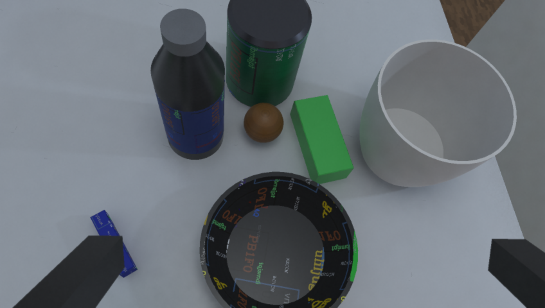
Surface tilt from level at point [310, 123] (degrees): 0°
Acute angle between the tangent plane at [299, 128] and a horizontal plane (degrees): 89°
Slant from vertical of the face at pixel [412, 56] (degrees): 2°
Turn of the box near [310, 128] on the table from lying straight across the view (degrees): 75°
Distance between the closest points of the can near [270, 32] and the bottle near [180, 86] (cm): 3 cm
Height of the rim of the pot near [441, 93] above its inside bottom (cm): 10 cm
